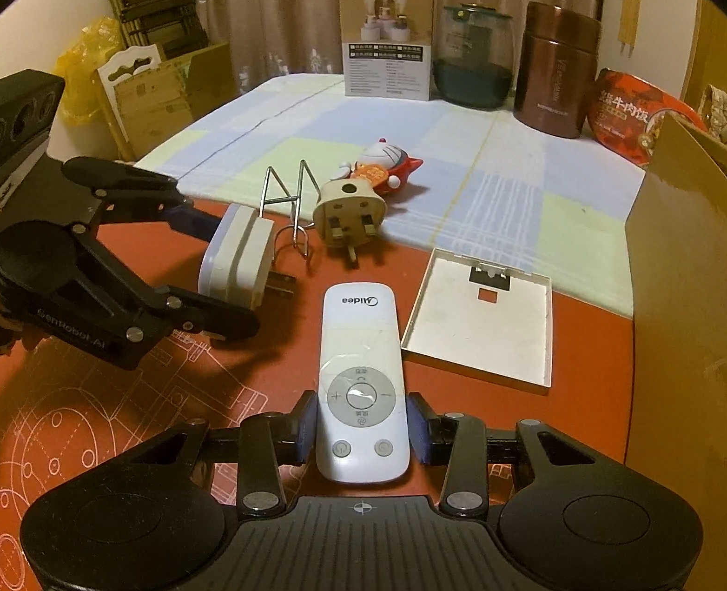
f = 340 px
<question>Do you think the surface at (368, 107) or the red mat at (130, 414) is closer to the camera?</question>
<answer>red mat at (130, 414)</answer>
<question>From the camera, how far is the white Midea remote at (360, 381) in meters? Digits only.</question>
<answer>0.147</answer>
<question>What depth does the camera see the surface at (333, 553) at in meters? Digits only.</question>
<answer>0.042</answer>
